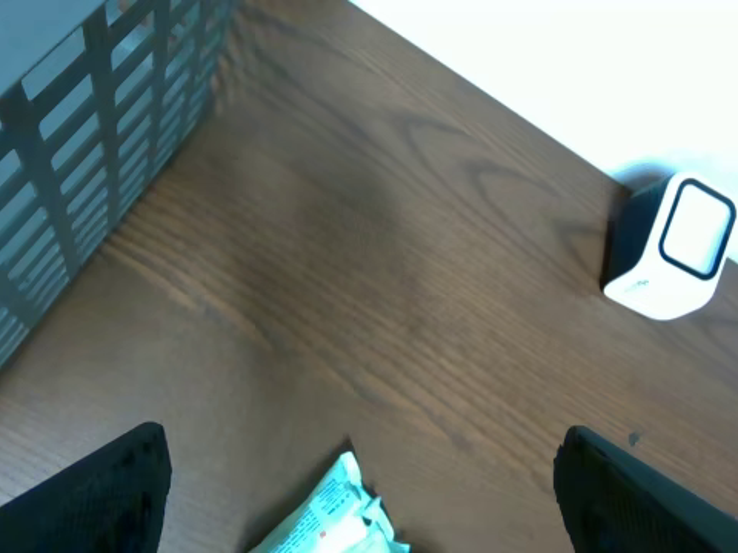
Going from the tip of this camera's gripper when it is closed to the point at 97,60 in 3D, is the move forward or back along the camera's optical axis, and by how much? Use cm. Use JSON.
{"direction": "forward", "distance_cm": 6.7}

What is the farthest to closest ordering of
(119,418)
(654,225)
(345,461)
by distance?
1. (654,225)
2. (345,461)
3. (119,418)

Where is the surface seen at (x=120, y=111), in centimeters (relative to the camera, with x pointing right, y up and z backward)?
(-10.5, 7.0, -20.7)

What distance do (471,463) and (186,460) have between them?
22.0cm

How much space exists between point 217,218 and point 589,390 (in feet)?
1.204

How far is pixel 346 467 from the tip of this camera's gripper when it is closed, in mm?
278

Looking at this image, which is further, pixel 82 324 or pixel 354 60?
pixel 354 60

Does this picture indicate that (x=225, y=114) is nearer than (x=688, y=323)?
Yes

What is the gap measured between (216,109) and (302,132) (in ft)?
0.244

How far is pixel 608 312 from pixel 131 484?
506mm

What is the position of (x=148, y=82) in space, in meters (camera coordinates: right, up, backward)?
(-0.096, 0.085, -0.214)

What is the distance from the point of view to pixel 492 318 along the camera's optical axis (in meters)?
0.453

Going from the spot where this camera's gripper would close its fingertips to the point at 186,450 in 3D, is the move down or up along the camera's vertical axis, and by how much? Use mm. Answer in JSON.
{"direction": "down", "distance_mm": 85}

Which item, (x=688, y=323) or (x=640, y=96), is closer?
(x=640, y=96)

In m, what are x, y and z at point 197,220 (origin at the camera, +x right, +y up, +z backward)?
(-0.133, 0.043, -0.382)

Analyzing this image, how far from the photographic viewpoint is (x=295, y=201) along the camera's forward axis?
41.7 centimetres

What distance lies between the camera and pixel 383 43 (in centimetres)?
50.2

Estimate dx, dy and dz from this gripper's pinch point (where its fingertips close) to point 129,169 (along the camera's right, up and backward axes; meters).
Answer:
(-0.127, 0.092, -0.173)

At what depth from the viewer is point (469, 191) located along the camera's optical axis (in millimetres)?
486

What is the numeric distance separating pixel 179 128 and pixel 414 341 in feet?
0.791

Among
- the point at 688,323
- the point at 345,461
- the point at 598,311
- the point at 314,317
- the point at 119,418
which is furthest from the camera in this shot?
the point at 688,323

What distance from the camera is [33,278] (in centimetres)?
23.1

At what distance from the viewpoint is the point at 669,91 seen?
461 millimetres

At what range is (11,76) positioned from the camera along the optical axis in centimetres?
10.2

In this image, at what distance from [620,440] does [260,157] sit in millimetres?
413

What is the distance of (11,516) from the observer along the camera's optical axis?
0.059 m

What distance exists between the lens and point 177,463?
1.083 feet
